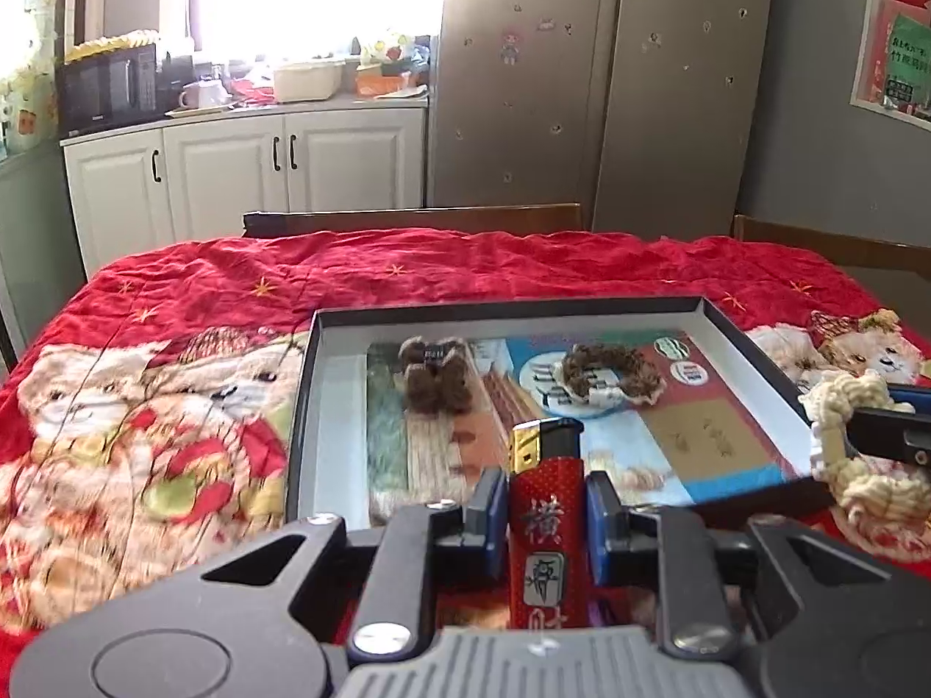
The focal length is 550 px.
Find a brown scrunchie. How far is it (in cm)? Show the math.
Position in the image: (434, 368)
Edges: (433, 342), (437, 411)
Span in pixels = sqrt((437 - 433)**2 + (411 - 342)**2) = 69 px
Physical span ~ 4.6 cm
Depth = focal length * physical span / span in pixels = 550 * 4.6 / 69 = 36.7 cm
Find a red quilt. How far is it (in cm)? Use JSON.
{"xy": [181, 335], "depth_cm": 39.2}
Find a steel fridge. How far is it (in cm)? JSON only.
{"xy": [606, 19], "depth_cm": 122.4}
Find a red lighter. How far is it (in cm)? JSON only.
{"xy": [548, 557], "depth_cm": 12.9}
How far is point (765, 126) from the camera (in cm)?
148.9
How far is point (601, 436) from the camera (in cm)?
34.7
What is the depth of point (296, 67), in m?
1.475
